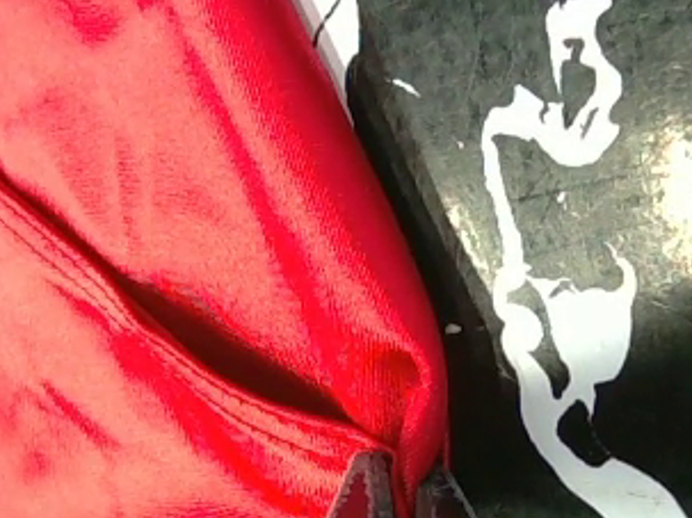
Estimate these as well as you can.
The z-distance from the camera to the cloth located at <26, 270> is 7.8 in.
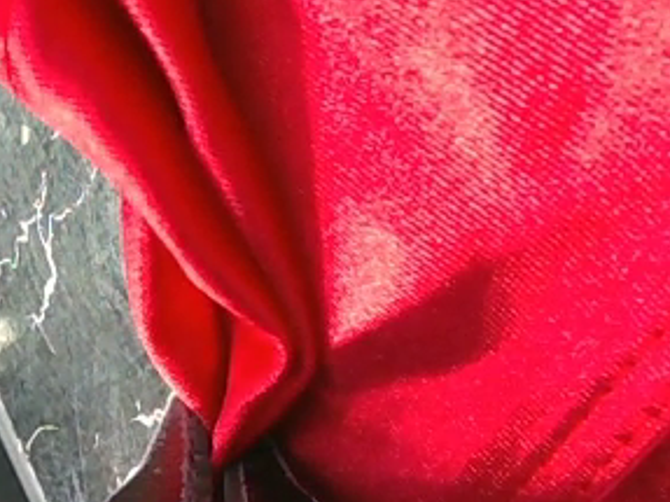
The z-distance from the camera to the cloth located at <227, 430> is 4.8 in.
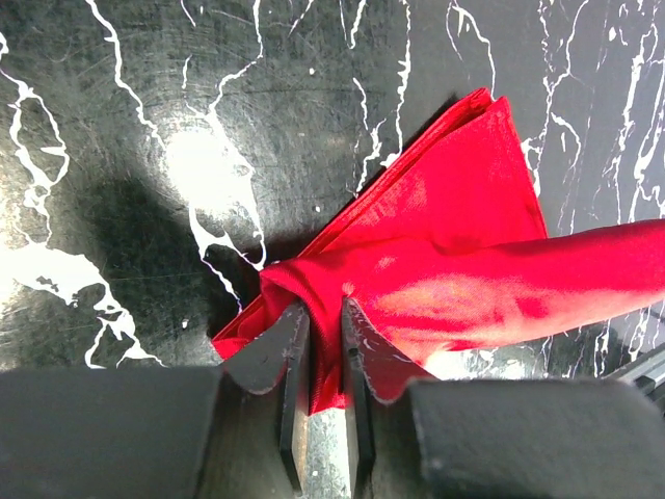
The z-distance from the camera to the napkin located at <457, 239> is 7.6 in.
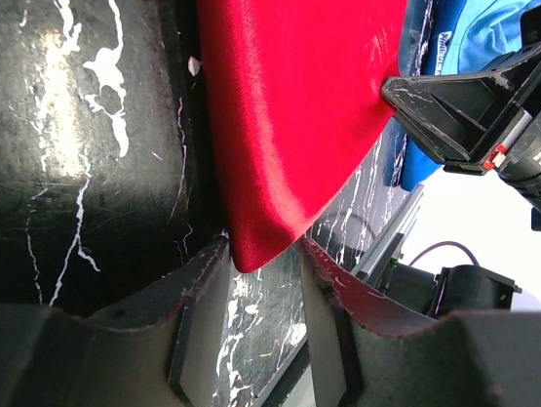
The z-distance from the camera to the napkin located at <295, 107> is 6.3 in.
